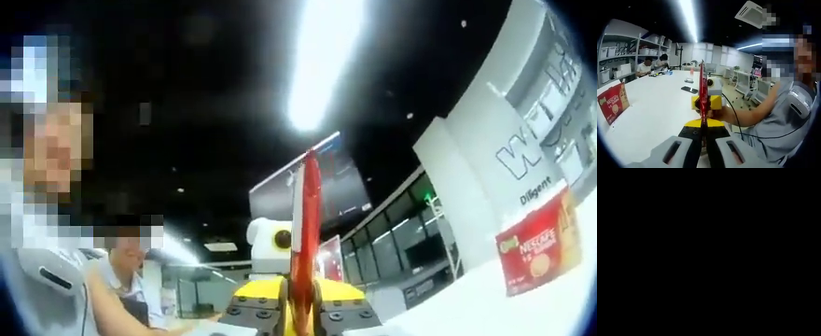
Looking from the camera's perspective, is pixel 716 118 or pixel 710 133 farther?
pixel 716 118

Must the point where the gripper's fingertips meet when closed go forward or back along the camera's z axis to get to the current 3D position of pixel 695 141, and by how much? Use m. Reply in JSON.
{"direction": "back", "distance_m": 0.066}

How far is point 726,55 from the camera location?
497.4 cm

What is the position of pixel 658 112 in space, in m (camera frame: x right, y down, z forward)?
(-0.265, 0.152, 0.327)

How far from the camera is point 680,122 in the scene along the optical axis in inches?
11.96

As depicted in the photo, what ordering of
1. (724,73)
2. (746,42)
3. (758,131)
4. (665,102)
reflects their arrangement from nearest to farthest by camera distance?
(758,131), (665,102), (746,42), (724,73)

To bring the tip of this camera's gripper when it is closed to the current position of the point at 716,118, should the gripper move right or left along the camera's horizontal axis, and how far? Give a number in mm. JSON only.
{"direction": "right", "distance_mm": 41}

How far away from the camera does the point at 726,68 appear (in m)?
5.127

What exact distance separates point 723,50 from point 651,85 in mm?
5239

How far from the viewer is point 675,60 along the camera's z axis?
181.50 inches

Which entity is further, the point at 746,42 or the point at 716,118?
the point at 746,42

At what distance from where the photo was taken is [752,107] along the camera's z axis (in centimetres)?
180.2

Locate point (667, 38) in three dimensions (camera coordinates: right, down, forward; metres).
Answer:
(-2.415, -2.895, 3.469)

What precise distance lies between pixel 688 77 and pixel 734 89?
1.419 meters

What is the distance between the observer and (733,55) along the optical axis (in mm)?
4952

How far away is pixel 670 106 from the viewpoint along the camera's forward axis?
0.396m

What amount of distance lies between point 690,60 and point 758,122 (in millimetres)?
5306

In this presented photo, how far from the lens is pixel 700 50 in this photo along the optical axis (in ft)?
16.005

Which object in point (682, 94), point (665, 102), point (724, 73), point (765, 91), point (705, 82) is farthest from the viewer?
point (724, 73)

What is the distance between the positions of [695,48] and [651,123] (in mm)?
5397

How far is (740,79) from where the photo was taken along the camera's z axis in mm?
1866

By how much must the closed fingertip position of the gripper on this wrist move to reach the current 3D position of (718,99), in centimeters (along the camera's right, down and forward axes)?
(2.2, -2.5, 0.1)

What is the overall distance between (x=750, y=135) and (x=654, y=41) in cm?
380.5

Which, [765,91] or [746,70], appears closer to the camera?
[765,91]

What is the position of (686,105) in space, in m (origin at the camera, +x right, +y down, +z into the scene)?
(-0.126, 0.133, 0.438)

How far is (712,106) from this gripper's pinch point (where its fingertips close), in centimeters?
1.8

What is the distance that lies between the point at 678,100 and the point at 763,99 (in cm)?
161.5
